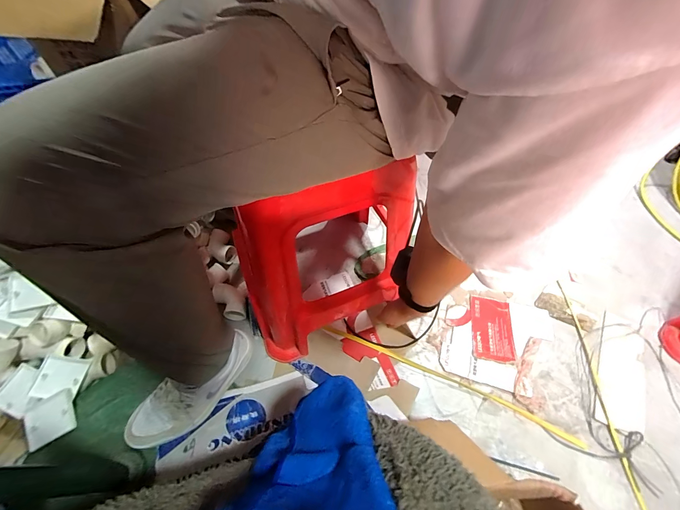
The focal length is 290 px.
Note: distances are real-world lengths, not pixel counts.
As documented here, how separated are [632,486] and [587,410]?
133mm

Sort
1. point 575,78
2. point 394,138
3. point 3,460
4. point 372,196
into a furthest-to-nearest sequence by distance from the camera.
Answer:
1. point 3,460
2. point 372,196
3. point 394,138
4. point 575,78

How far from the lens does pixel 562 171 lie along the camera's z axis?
0.149 metres

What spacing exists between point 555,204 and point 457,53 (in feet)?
0.328

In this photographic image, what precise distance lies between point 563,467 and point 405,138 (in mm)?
708

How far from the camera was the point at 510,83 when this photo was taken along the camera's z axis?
0.422 feet

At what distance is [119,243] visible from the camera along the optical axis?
0.857 feet

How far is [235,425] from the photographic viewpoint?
584 mm

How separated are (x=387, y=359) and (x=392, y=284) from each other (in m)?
0.180

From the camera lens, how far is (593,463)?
22.68 inches

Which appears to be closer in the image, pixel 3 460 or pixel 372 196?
pixel 372 196

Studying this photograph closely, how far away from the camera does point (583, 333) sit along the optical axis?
74.2 cm

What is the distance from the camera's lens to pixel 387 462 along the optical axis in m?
0.268

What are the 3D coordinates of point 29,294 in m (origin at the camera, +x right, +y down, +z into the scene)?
(-0.665, 0.084, 0.626)

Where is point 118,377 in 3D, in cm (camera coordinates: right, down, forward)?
(-48.8, 26.9, 64.3)

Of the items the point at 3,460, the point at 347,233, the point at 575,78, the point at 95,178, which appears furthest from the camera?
the point at 347,233

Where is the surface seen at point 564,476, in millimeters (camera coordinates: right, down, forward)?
(437, 431, 568)

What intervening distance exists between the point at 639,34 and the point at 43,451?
2.913ft

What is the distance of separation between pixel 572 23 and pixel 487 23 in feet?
0.132

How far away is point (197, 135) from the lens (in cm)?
24.6

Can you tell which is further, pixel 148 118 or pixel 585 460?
pixel 585 460

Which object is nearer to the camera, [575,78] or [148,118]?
[575,78]

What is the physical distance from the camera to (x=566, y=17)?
0.103m
